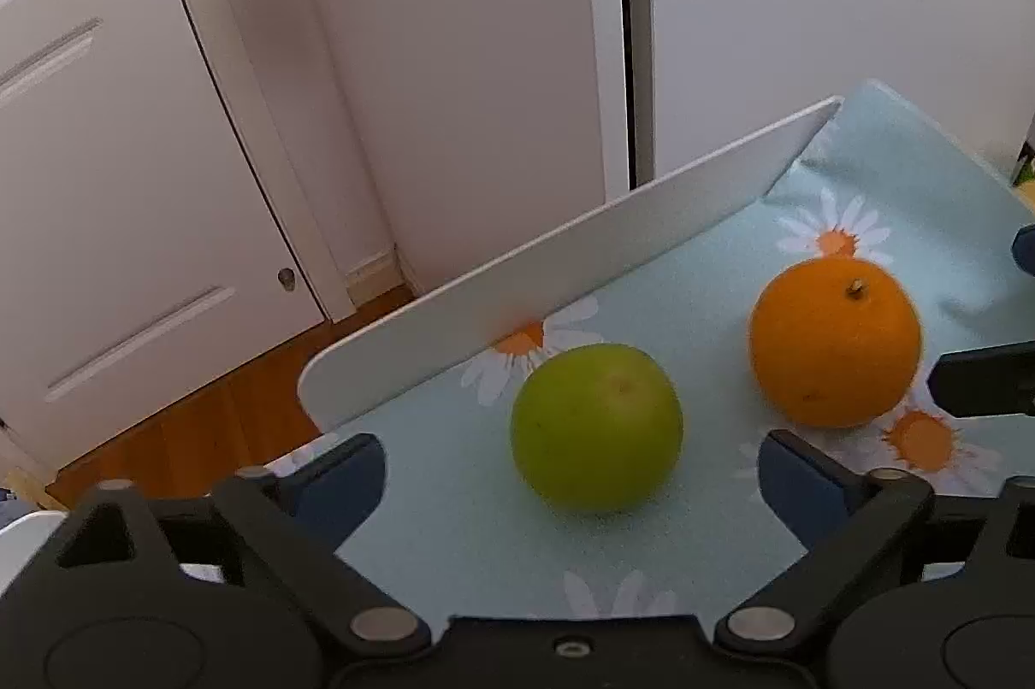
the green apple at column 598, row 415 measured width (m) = 0.049
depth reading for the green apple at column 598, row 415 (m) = 0.170
